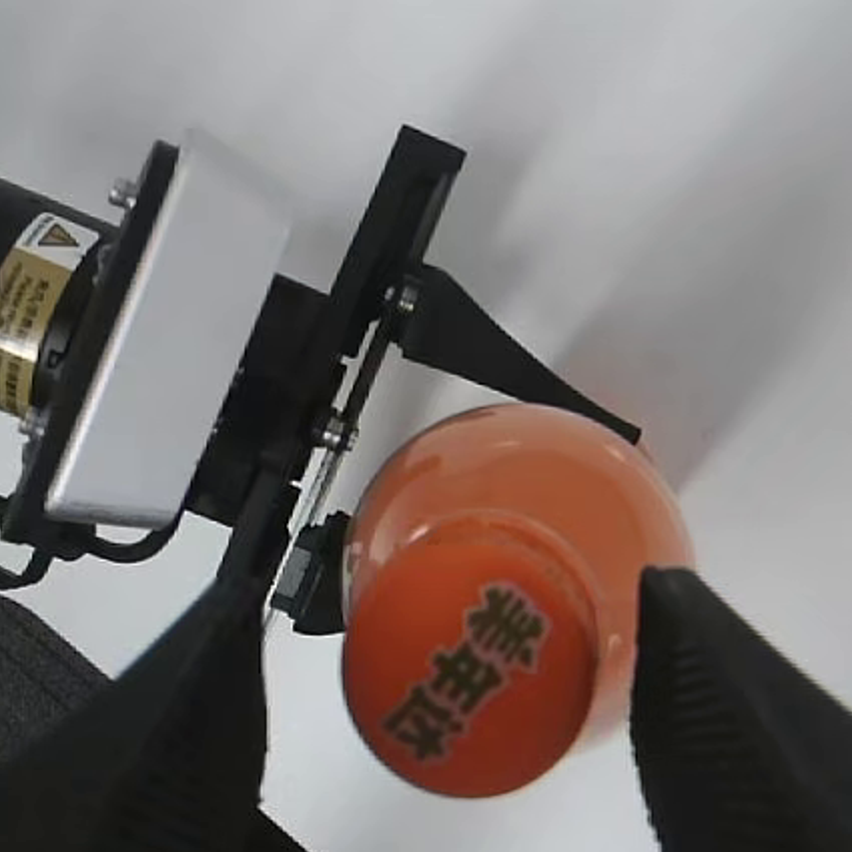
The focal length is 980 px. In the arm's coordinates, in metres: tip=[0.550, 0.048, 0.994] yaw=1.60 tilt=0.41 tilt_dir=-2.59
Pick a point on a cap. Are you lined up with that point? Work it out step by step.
Cap: at (468, 672)
Where the gripper would land: (452, 650)
Offset right in the picture ≈ 0.005 m
Offset up in the picture ≈ 0.001 m
Picture right, in the arm's axes = (cos(yaw), sin(yaw)) = (cos(1.60), sin(1.60)) = (-0.029, 1.000)
Picture up, in the arm's axes = (-sin(yaw), cos(yaw)) = (-1.000, -0.029)
Move = offset right · picture right + offset up · picture up = 0.005 · (-0.029, 1.000) + 0.001 · (-1.000, -0.029) = (-0.001, 0.005) m
New position = tip + move = (0.550, 0.048) + (-0.001, 0.005) = (0.549, 0.053) m
Distance to move = √((-0.001)² + 0.005²) = 0.005 m
Lined up (within 0.02 m)? 0.005 < 0.02, so yes
